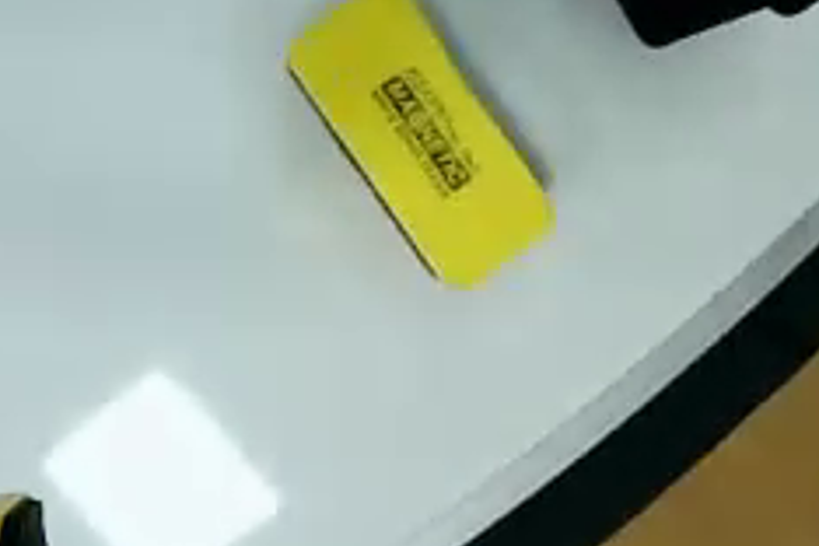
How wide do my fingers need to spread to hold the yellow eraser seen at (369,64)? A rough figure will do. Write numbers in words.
forty-eight millimetres
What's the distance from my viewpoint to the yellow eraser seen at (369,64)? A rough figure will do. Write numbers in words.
two hundred fifty-seven millimetres
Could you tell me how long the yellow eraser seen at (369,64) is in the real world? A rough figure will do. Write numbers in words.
one hundred nine millimetres
